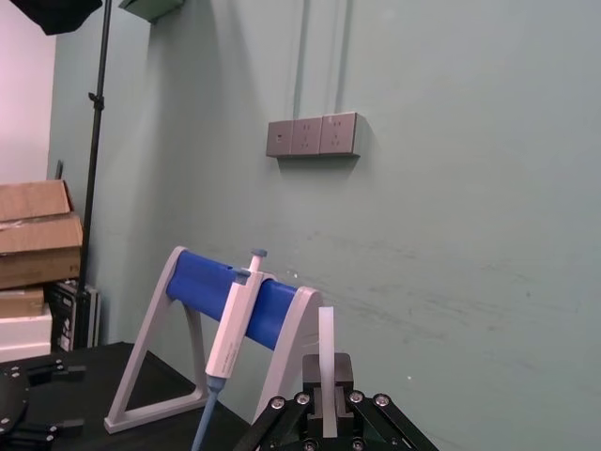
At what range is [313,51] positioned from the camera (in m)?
0.89

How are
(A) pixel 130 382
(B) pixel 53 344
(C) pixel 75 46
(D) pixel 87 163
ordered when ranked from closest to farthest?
(A) pixel 130 382 < (B) pixel 53 344 < (D) pixel 87 163 < (C) pixel 75 46

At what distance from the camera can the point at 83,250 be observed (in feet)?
3.57

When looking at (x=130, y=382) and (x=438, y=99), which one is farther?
(x=438, y=99)

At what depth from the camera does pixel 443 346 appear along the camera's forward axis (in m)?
0.67

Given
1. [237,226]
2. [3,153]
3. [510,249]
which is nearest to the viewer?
[510,249]

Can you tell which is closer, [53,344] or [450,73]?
[450,73]

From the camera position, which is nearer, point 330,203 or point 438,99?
point 438,99

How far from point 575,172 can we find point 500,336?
0.920 feet

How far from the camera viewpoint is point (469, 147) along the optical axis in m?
0.65

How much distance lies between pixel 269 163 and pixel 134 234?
79.2cm

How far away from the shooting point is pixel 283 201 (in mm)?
941

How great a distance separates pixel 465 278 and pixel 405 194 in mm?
193

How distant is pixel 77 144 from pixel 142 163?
2.683ft

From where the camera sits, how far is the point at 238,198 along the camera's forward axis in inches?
41.65

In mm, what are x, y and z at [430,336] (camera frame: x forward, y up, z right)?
(683, -195, 234)

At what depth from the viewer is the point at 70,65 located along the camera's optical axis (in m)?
2.10

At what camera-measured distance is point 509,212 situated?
60.5cm

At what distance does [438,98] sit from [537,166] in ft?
0.71

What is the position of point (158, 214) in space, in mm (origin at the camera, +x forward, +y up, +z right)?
(1355, 62, -536)

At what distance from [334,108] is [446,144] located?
0.28 m

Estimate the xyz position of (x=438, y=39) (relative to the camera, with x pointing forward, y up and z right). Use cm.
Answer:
(69.1, 36.1, 25.2)

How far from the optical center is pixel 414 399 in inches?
27.45
